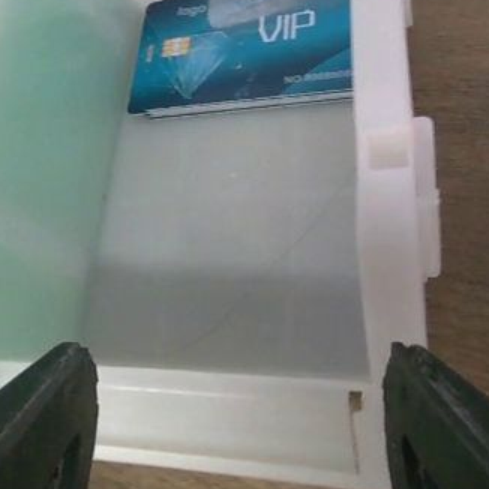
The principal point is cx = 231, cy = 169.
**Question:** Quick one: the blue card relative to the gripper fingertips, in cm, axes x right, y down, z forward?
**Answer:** (0.5, -8.1, 12.0)

